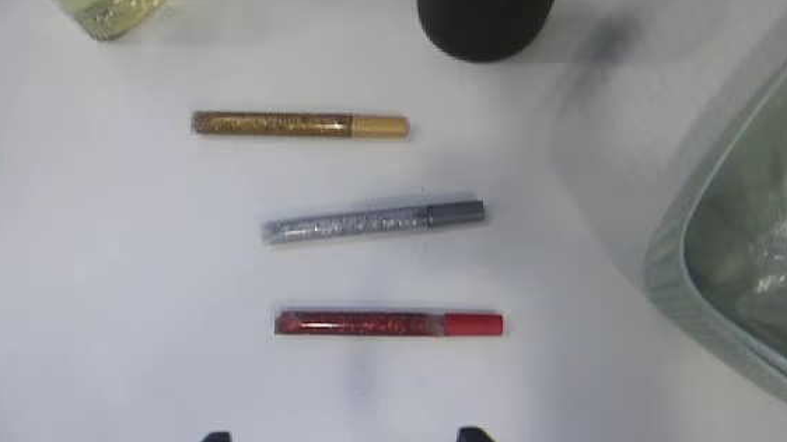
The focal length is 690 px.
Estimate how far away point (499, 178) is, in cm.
40.6
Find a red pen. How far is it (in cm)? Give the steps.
Location: (388, 325)
Edges: (275, 321), (504, 324)
Size in the image = sqrt((504 - 275)**2 + (324 - 321)**2) = 229 px
Physical size ~ 13.2 cm
Depth = focal length * physical size / size in the image = 690 * 13.2 / 229 = 39.8 cm
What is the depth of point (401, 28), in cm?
42.4
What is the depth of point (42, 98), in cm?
44.4
